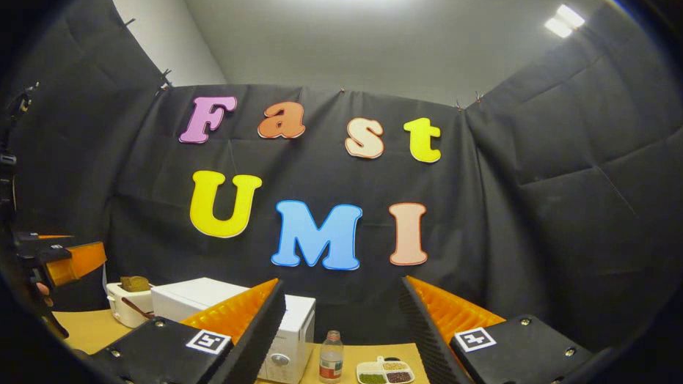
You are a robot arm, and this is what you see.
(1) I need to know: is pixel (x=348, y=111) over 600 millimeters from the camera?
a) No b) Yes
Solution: b)
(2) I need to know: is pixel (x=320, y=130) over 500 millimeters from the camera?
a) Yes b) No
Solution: a)
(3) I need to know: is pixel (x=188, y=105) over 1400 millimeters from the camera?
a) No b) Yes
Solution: a)
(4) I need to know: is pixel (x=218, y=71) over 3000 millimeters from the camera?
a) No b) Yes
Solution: a)
